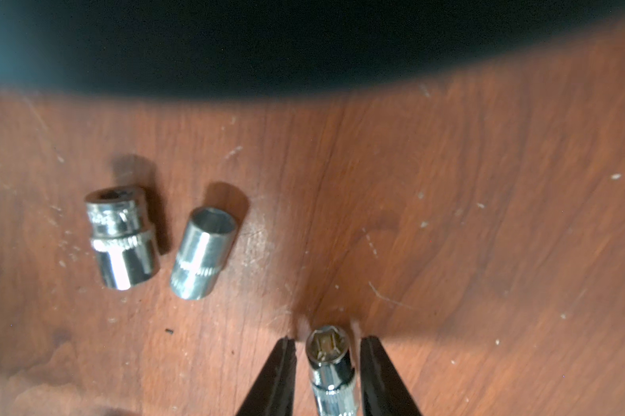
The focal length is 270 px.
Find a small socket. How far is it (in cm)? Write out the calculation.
Pixel: (328, 346)
Edges: (310, 380), (355, 373)
Apparent size = √((355 - 310)² + (380 - 373)²) = 46 px
Physical size ≈ 1.6 cm
Depth = focal length · physical size / apparent size = 270 · 1.6 / 46 = 9.4 cm
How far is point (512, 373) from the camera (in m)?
0.106
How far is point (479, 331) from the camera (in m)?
0.099
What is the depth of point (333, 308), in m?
0.097
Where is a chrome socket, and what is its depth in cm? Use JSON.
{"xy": [124, 245], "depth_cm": 7.6}
